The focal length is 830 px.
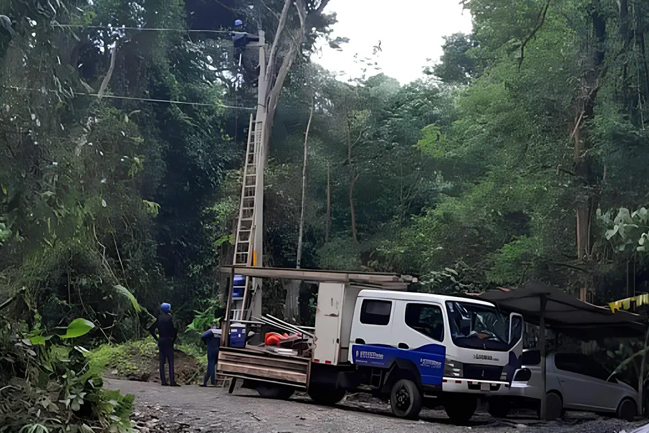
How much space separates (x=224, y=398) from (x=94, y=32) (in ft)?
61.7

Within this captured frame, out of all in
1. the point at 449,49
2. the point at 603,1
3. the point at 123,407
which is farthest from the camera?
the point at 449,49

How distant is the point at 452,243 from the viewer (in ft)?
84.5

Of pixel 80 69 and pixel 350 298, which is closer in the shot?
pixel 350 298

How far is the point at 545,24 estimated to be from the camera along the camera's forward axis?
23086 mm

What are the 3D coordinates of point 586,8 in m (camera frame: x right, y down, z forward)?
(6.28, -4.98, 19.81)

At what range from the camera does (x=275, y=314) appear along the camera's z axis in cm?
2793

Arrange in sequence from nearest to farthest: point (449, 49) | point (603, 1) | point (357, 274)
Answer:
point (357, 274), point (603, 1), point (449, 49)

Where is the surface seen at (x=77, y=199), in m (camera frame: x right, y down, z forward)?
(-3.79, -0.27, 12.65)

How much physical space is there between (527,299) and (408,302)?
2366 mm

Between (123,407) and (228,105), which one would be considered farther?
(228,105)

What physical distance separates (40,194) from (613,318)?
10715 mm

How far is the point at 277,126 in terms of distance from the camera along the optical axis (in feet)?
106

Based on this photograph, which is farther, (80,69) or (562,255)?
(80,69)

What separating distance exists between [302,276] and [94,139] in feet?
21.6

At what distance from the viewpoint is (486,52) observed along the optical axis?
88.1 feet

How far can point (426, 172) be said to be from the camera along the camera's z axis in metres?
31.2

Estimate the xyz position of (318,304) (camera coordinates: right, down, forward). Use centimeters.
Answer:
(-11, 170, 1598)

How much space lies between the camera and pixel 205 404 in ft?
49.5

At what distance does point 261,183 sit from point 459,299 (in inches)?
452

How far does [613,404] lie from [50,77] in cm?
1185

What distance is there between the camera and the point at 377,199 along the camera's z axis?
31.8 metres

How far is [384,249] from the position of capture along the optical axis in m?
29.1
